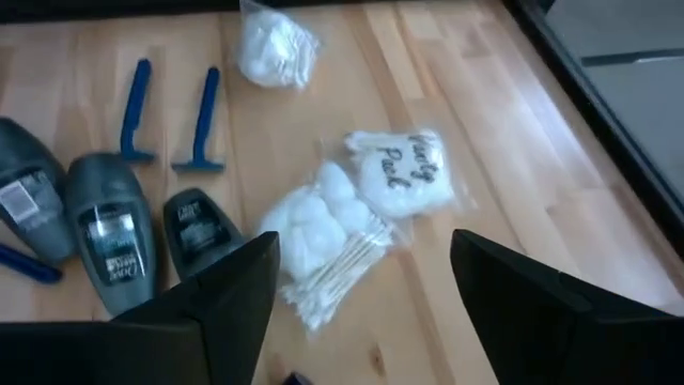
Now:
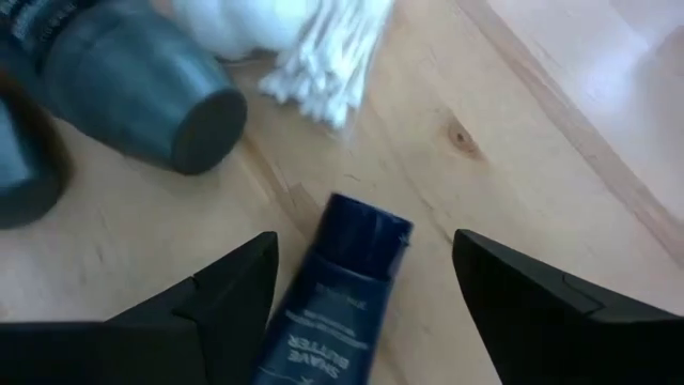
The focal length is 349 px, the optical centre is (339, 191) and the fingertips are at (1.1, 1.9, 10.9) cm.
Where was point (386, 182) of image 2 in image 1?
[326, 372]
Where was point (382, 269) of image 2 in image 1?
out of view
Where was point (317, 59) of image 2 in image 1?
[314, 292]
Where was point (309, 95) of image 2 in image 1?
[303, 308]
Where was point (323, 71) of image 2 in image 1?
[314, 300]
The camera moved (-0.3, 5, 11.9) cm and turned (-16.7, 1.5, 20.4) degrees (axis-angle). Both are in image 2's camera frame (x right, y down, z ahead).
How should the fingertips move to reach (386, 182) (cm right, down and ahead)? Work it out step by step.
In image 1: (326, 372)
Lens distortion: small
Without the rotation = (326, 372) rotated by (16.7, -1.5, -20.4) degrees = (360, 254)
Parallax in y = 254 - 182 = 72 px
Pixels from centre = 254 - 191 = 63 px
Depth = (focal length * move down - pixels from centre * move ahead) / parallax = (349 * 5 - 63 * 11.9) / 72 = (1745 - 749.7) / 72 = 995.3 / 72 = 13.8 cm
Right of the camera = (x - centre x) * depth / focal length = (386 - 339) * 13.8 / 349 = 1.9 cm
Down from the camera = (y - centre y) * depth / focal length = (182 - 191) * 13.8 / 349 = -0.4 cm
Offset = (right, down, depth) - fingertips = (1.9, -0.4, 13.8) - (1.1, 1.9, 10.9) = (0.8, -2.3, 2.9) cm
Between the fingers? no
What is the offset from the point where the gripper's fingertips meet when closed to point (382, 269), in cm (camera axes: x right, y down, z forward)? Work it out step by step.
In image 1: out of view, so can't triangulate
Depth ~ 10.1 cm
Right of the camera = (x - centre x) * depth / focal length = (382 - 339) * 10.1 / 349 = 1.2 cm
Down from the camera = (y - centre y) * depth / focal length = (269 - 191) * 10.1 / 349 = 2.3 cm
Offset = (right, down, depth) - fingertips = (1.2, 2.3, 10.1) - (1.1, 1.9, 10.9) = (0.1, 0.4, -0.8) cm
Between the fingers? yes
